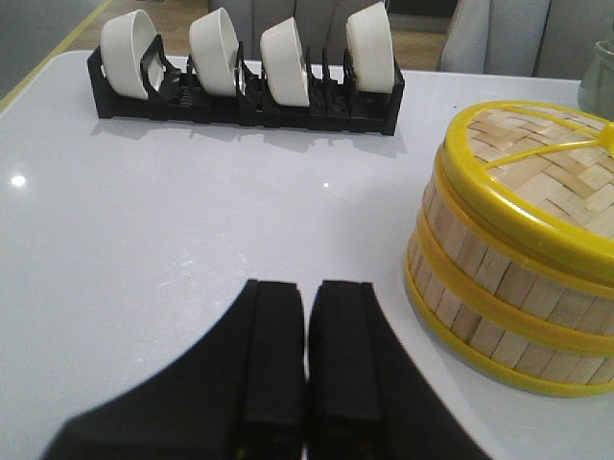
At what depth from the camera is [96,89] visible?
0.612m

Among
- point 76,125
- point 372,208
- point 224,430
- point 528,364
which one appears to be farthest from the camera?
point 76,125

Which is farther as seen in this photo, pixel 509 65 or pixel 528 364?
pixel 509 65

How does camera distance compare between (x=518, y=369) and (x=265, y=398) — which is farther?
(x=518, y=369)

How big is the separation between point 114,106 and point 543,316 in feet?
1.834

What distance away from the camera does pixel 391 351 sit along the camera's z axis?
3.49 inches

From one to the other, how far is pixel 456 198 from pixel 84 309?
1.024 ft

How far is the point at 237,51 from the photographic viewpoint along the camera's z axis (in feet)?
2.231

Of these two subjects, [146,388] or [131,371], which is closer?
[146,388]

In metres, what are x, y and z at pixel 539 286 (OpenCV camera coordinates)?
(0.152, 0.051, 0.312)

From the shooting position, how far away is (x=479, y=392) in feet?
1.203

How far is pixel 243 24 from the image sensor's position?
137.8 centimetres

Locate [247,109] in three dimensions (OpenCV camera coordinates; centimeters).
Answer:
(-8.2, -13.5, 63.9)

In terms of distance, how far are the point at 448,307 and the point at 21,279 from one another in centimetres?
36.5

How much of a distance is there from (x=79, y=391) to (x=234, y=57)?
0.469 m

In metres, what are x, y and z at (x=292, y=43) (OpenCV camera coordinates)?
(-0.020, -0.209, 0.596)

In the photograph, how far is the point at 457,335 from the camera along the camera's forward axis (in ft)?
1.258

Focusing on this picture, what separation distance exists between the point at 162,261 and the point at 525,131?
0.332 meters

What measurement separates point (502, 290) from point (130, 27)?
527 mm

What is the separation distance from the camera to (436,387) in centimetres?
36.5

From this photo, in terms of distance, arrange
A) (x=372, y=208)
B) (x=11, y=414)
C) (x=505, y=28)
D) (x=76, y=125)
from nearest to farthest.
(x=11, y=414) < (x=372, y=208) < (x=76, y=125) < (x=505, y=28)

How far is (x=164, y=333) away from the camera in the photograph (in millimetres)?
383

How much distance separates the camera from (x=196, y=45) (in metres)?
0.610
